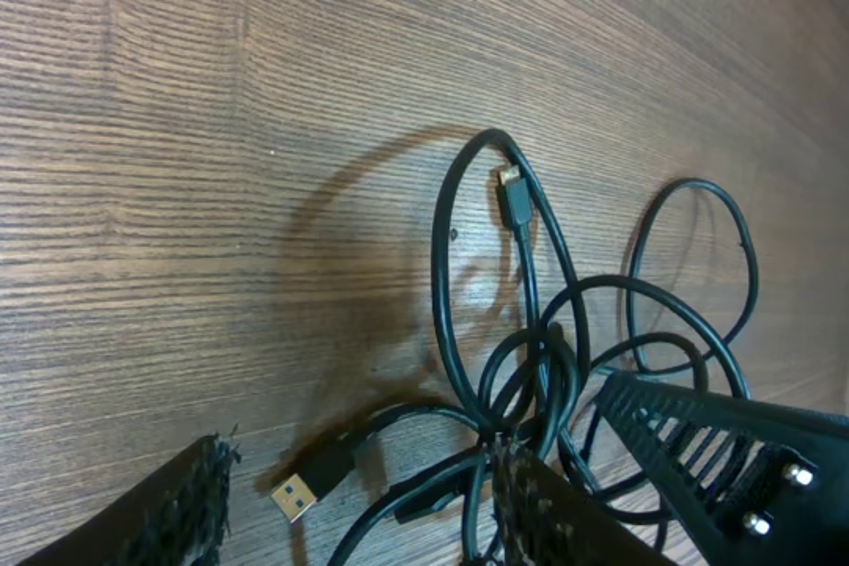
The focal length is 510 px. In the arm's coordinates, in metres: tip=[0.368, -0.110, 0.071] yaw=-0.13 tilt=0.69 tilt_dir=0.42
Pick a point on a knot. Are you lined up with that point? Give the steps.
Knot: at (525, 378)
Where the gripper would land if lowered vertically: (214, 362)
Error right in the picture: about 0.132 m
Error up in the picture: about -0.022 m
Picture right, in the arm's axes = (cos(yaw), sin(yaw)) = (cos(-0.13), sin(-0.13)) = (0.992, -0.130)
Picture up, in the arm's axes = (-sin(yaw), cos(yaw)) = (0.130, 0.992)
Move = error right * picture right + error up * picture up = 0.132 * (0.992, -0.130) + (-0.022) * (0.130, 0.992) = (0.128, -0.039) m
Target = tip + move = (0.368, -0.110) + (0.128, -0.039) = (0.496, -0.149) m
Distance to move = sqrt(0.128^2 + (-0.039)^2) = 0.134 m
Lined up (within 0.02 m)? 0.134 >= 0.02, so no
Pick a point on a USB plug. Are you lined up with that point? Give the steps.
USB plug: at (301, 494)
Where the gripper would land if lowered vertically: (214, 362)
Error right in the picture: about 0.028 m
Error up in the picture: about -0.052 m
Picture right, in the arm's axes = (cos(yaw), sin(yaw)) = (cos(-0.13), sin(-0.13)) = (0.992, -0.130)
Picture up, in the arm's axes = (-sin(yaw), cos(yaw)) = (0.130, 0.992)
Move = error right * picture right + error up * picture up = 0.028 * (0.992, -0.130) + (-0.052) * (0.130, 0.992) = (0.021, -0.055) m
Target = tip + move = (0.368, -0.110) + (0.021, -0.055) = (0.389, -0.165) m
Distance to move = sqrt(0.021^2 + (-0.055)^2) = 0.059 m
Lined up (within 0.02 m)? 0.059 >= 0.02, so no
